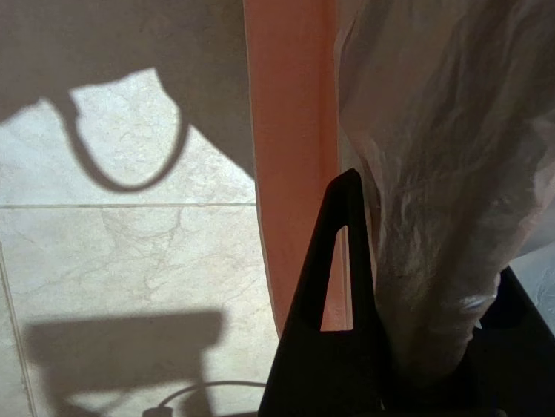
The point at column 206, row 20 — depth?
About 30.1 cm from the camera.

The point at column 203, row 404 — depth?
About 49.3 cm from the camera.

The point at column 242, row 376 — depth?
About 48.4 cm from the camera.

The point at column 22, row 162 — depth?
About 32.3 cm from the camera.

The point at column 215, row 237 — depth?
About 38.6 cm from the camera.

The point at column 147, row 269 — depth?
About 38.9 cm from the camera.

